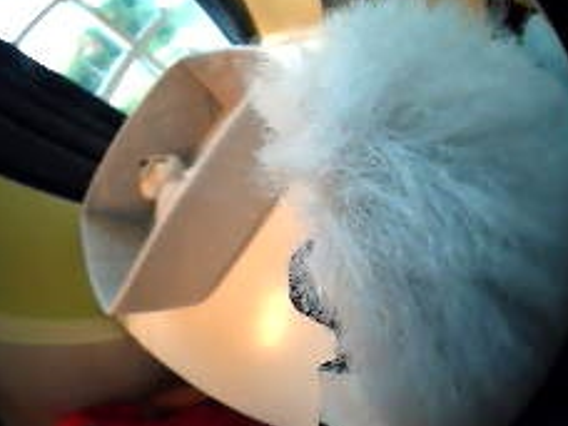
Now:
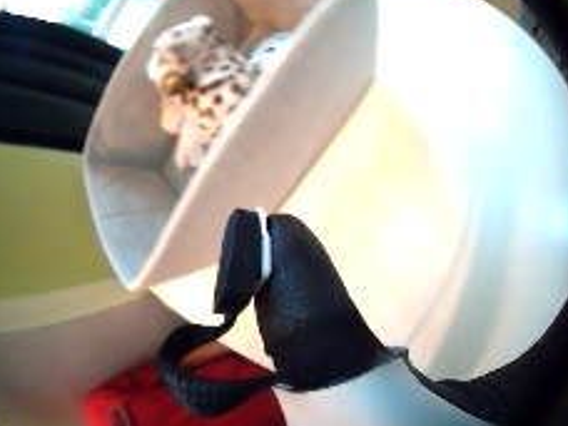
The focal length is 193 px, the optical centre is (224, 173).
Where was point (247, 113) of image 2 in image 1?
[187, 183]
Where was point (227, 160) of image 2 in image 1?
[178, 214]
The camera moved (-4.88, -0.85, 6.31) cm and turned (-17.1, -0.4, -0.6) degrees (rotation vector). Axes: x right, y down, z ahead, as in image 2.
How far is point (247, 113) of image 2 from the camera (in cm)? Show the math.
In image 1: (187, 183)
Lens distortion: small
With the camera's turn undone = (187, 183) rotated by (17.1, 0.4, 0.6) degrees = (188, 124)
Parallax in x = 188 - 247 = -59 px
Pixels from centre = 188 - 224 = -36 px
Depth = (focal length * move right - pixels from centre * move ahead) / parallax = (193 * (-4.88) - (-36) * 6.31) / (-59) = (-941.84 - (-227.16)) / (-59) = -714.68 / (-59) = 12.1 cm
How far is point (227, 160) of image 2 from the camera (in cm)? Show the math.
In image 1: (178, 214)
Lens distortion: small
With the camera's turn undone = (178, 214) rotated by (17.1, 0.4, 0.6) degrees = (180, 155)
Parallax in x = 180 - 227 = -47 px
Pixels from centre = 180 - 224 = -44 px
Depth = (focal length * move right - pixels from centre * move ahead) / parallax = (193 * (-4.88) - (-44) * 6.31) / (-47) = (-941.84 - (-277.64)) / (-47) = -664.2 / (-47) = 14.1 cm
